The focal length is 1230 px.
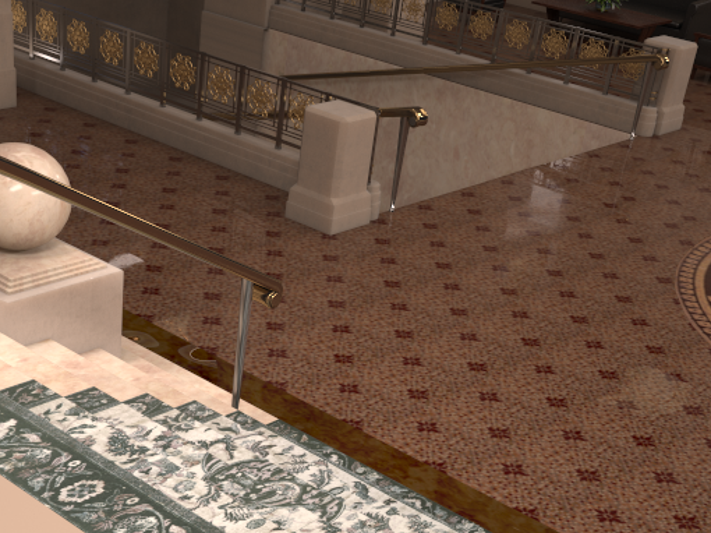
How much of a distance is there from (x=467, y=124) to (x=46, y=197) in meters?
8.63

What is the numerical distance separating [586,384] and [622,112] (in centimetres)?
593

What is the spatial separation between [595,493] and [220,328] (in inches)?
96.5

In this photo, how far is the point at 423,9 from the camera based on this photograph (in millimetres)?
15344

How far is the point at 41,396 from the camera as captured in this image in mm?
4544

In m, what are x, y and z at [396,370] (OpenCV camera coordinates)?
(0.24, 0.59, 7.07)

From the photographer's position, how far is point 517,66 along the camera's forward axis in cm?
1295

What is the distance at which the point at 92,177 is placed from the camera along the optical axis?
955cm

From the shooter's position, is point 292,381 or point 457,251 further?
point 457,251

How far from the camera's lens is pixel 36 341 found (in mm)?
5521

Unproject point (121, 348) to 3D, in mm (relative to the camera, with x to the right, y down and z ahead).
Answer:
(-1183, 402, 6216)

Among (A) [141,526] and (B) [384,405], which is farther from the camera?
(B) [384,405]

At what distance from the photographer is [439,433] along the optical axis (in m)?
6.43

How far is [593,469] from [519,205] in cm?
411

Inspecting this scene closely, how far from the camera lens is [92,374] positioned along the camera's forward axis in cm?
530

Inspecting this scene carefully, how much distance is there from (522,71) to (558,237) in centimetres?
421

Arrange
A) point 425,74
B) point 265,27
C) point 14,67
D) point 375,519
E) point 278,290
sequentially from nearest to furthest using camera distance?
point 375,519
point 278,290
point 14,67
point 425,74
point 265,27

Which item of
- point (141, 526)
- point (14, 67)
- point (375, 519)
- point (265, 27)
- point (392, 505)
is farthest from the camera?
point (265, 27)

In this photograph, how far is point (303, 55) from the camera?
1498 cm

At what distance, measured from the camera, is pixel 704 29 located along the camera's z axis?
53.6 feet

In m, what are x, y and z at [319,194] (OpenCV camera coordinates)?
(-0.26, -0.50, 9.01)

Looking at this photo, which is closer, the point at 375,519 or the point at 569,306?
the point at 375,519

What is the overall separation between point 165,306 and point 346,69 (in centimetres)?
759
